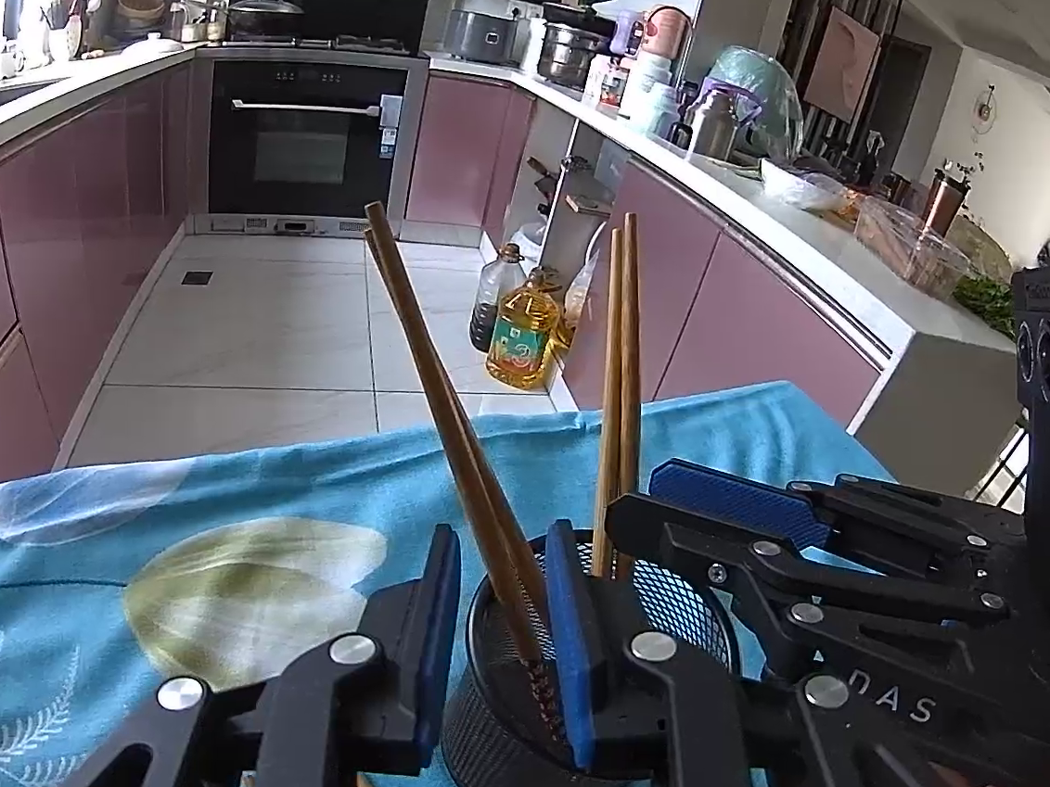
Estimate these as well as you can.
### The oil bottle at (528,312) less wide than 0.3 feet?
no

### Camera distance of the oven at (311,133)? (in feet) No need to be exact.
7 feet from the camera.

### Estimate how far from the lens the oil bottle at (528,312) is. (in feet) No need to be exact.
The depth is 5 feet.

